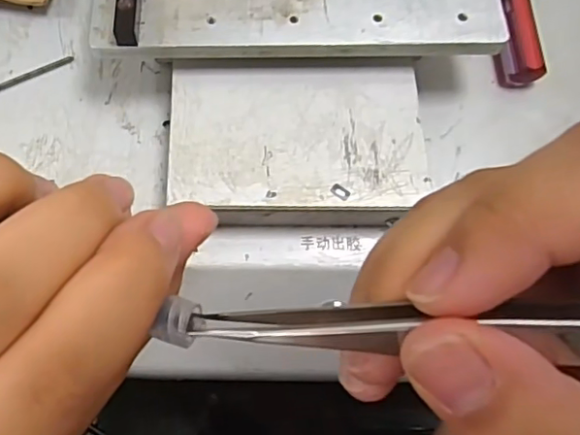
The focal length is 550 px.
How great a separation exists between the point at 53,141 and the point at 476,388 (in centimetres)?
23.8

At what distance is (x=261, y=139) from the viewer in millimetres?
258

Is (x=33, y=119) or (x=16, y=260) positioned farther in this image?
(x=33, y=119)

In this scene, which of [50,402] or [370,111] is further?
[370,111]

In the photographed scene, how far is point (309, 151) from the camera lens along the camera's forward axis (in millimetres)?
259

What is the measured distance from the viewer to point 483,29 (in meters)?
0.267

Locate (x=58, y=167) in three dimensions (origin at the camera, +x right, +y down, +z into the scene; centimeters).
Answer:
(-11.9, -2.6, 26.8)

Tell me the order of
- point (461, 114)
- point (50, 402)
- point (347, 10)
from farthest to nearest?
point (461, 114), point (347, 10), point (50, 402)

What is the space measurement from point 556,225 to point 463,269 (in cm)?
1.6

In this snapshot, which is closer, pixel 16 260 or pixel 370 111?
pixel 16 260

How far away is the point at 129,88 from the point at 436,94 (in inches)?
6.46

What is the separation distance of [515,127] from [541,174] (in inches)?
8.39

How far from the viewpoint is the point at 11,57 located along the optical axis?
0.284 meters

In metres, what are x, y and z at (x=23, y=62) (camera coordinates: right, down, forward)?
(-0.150, -0.087, 0.284)

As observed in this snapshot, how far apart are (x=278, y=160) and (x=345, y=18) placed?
0.076m

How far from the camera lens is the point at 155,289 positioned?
11.0cm

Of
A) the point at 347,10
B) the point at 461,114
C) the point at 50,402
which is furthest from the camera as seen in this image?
the point at 461,114

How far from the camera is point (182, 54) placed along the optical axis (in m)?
0.253

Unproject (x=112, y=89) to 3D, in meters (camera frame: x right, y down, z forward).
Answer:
(-0.097, -0.069, 0.284)

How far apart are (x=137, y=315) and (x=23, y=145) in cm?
20.3

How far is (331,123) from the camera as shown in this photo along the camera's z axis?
26.5 cm

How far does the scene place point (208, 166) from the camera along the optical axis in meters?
0.252

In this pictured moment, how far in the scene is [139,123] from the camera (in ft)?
0.917
